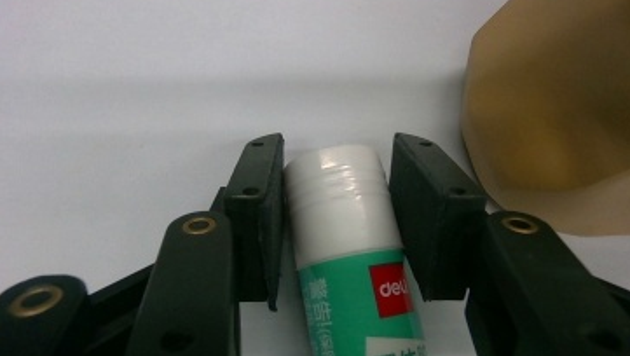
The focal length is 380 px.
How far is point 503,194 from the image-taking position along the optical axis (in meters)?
0.10

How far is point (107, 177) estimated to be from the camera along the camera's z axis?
10.8 centimetres

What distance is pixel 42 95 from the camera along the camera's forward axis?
0.12m

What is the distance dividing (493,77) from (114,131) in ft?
0.35

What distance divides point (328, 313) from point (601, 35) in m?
0.07

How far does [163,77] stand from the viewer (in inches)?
4.78

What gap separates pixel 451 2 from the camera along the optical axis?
0.14 m

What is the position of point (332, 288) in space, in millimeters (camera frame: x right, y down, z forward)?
(4, 24, 80)

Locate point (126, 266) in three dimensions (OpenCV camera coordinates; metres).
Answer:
(-0.050, 0.023, 0.100)

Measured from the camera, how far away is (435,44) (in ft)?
0.43

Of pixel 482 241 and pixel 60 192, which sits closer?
pixel 482 241

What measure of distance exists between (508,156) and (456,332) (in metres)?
0.05

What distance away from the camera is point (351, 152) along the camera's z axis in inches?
3.41

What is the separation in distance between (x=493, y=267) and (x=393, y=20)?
0.327ft

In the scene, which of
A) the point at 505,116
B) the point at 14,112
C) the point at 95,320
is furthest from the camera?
the point at 14,112

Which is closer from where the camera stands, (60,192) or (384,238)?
(384,238)

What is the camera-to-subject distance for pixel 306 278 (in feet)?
0.26

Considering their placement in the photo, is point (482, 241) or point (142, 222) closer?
point (482, 241)

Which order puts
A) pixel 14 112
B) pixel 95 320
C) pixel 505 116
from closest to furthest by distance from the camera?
pixel 95 320
pixel 505 116
pixel 14 112

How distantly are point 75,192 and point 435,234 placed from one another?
0.318 ft

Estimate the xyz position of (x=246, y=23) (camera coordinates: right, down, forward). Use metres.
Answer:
(-0.023, -0.053, 0.131)

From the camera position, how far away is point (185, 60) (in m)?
0.12

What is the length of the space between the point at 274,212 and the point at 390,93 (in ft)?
0.21
